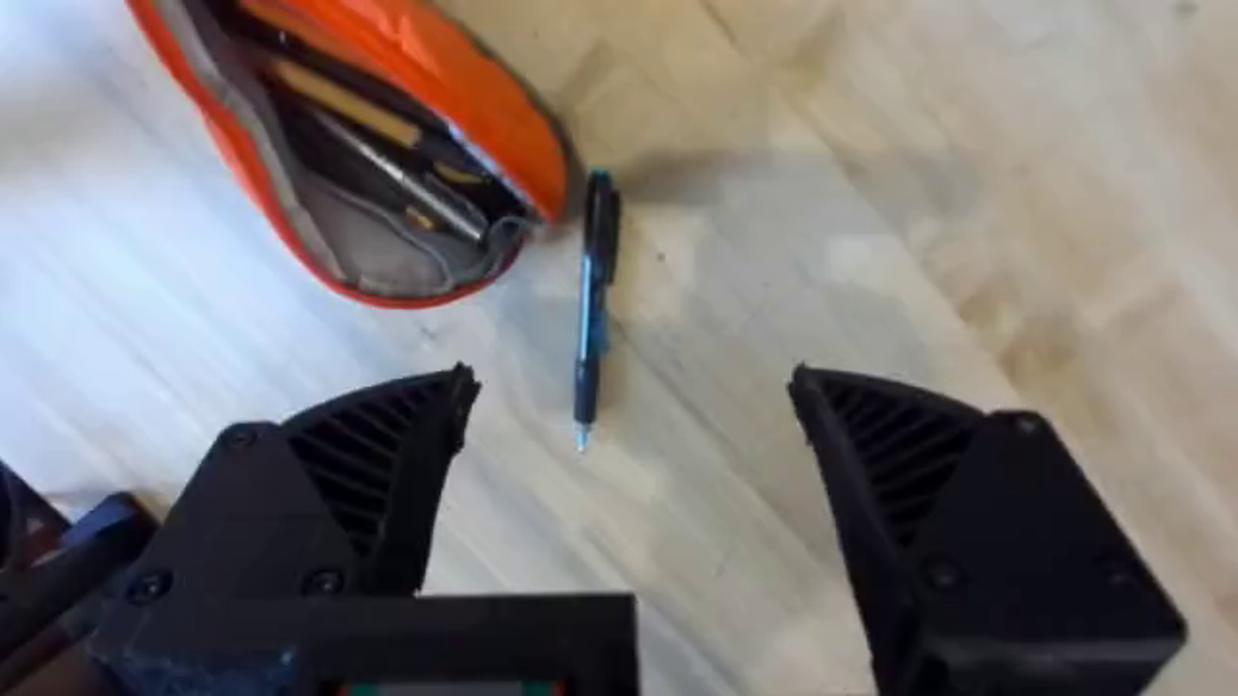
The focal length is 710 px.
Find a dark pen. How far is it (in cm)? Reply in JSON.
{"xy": [604, 205], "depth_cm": 34.4}
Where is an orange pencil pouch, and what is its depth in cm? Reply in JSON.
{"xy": [291, 66], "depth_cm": 31.4}
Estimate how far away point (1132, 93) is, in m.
0.33
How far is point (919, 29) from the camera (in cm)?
33.0
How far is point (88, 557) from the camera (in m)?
0.35
